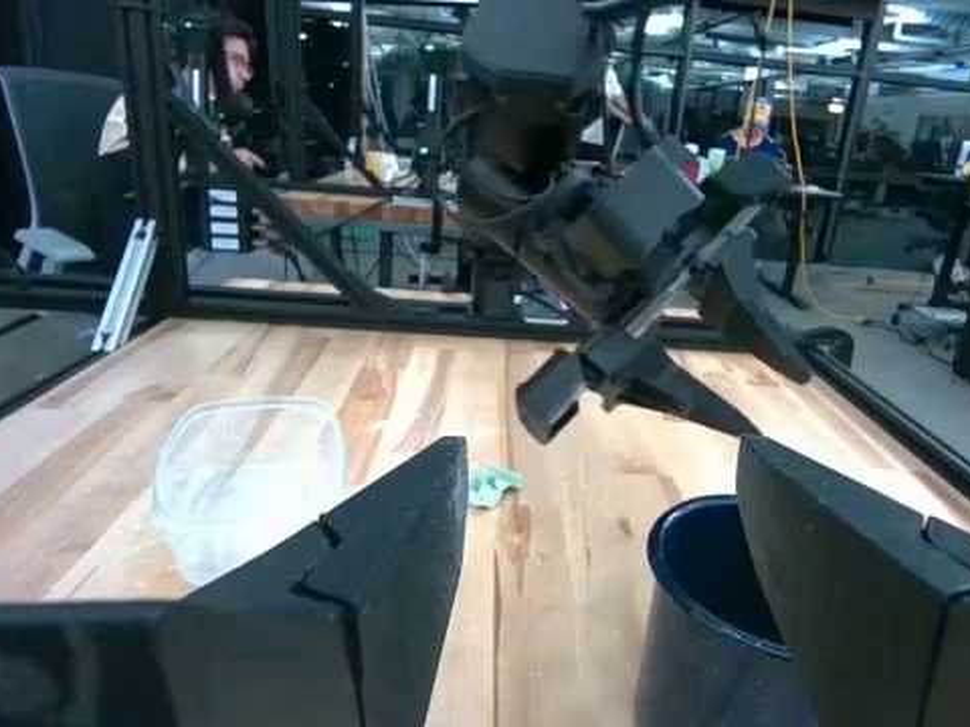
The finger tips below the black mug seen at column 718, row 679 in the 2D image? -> no
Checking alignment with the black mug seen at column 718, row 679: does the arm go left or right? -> right
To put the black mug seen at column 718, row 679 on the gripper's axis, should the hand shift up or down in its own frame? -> down
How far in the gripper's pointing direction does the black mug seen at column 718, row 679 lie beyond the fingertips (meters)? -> 0.05
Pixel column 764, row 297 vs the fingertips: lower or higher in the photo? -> higher
